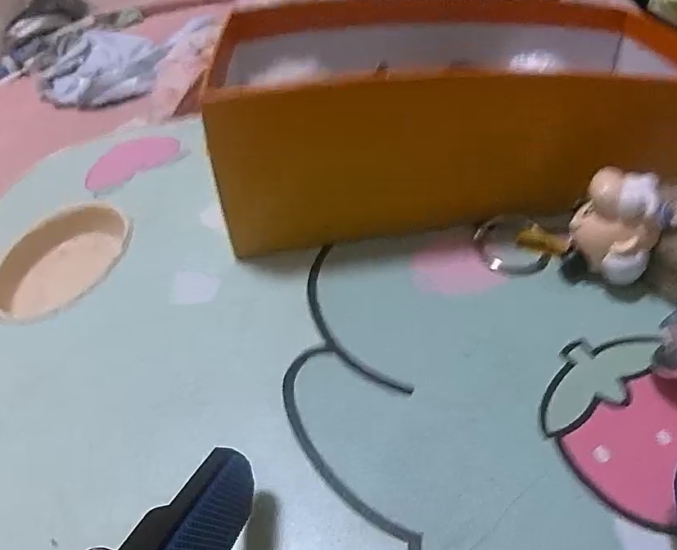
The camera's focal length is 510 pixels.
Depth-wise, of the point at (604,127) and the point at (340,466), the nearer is the point at (340,466).
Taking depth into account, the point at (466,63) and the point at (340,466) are 22.5 centimetres apart.
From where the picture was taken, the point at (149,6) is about 117.1 centimetres away.
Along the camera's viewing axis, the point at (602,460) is 11.4 centimetres out.
